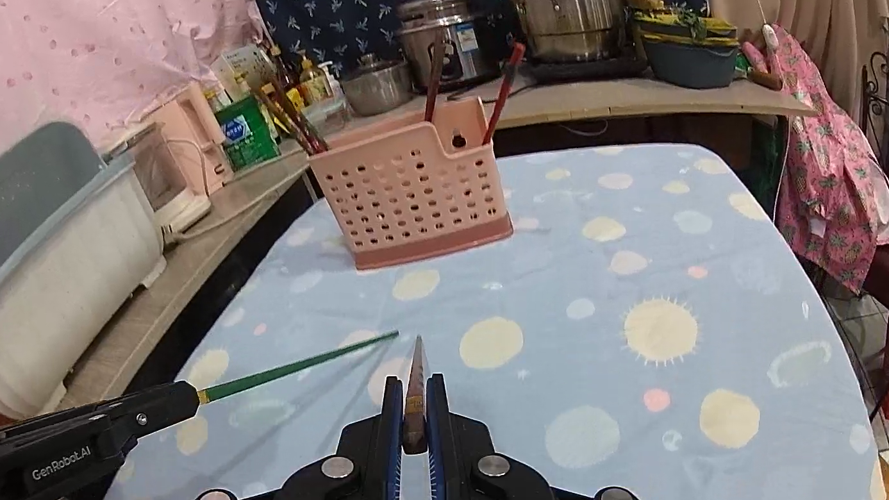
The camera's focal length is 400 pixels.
From the image, the width of the pink perforated utensil holder at (409, 191) is estimated at 17.8 centimetres.
A string stretched from the light blue spotted cloth at (669, 374) to the pink perforated utensil holder at (409, 191) would measure 29.0 centimetres.
The image puts the pink perforated utensil holder at (409, 191) at a depth of 39.2 centimetres.
Looking through the camera, the light blue spotted cloth at (669, 374) is about 23.4 centimetres away.
